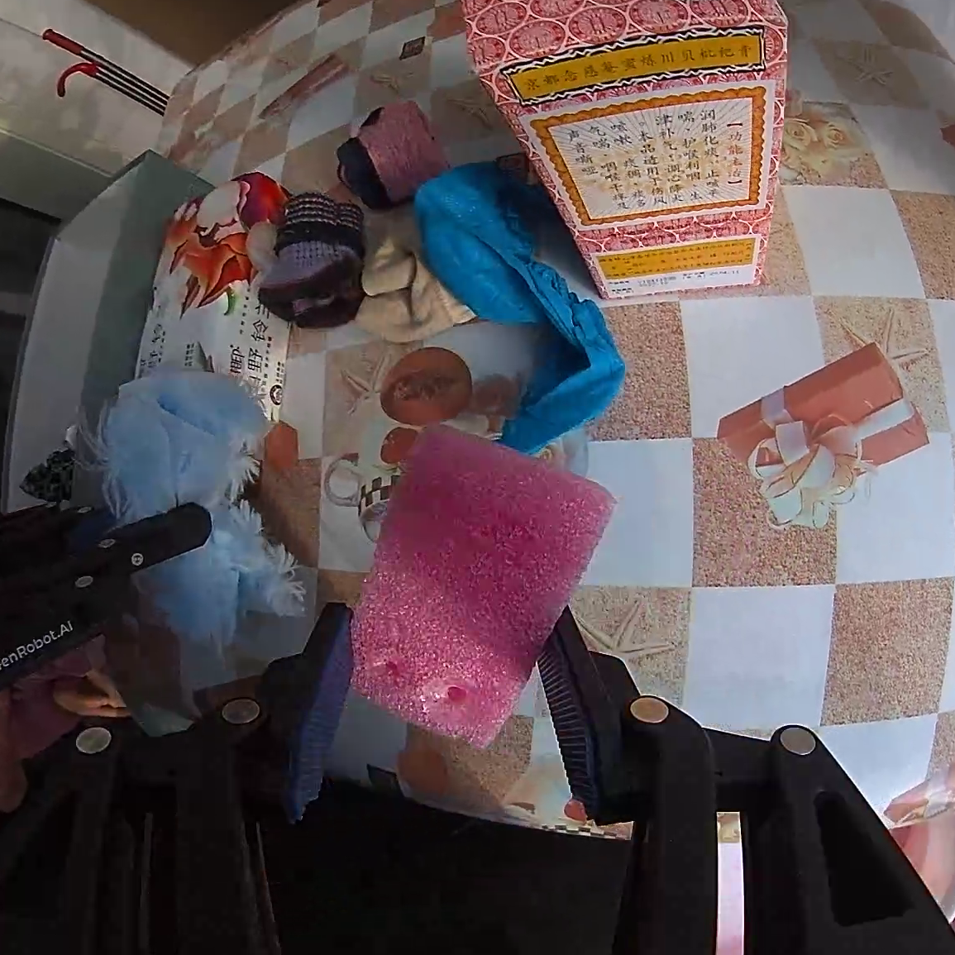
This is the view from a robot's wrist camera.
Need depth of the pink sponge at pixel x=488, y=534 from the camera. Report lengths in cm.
10.6cm

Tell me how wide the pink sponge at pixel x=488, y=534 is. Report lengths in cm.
4.2cm

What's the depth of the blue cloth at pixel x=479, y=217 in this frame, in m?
0.200m

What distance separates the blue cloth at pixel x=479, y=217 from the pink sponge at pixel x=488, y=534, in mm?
157mm

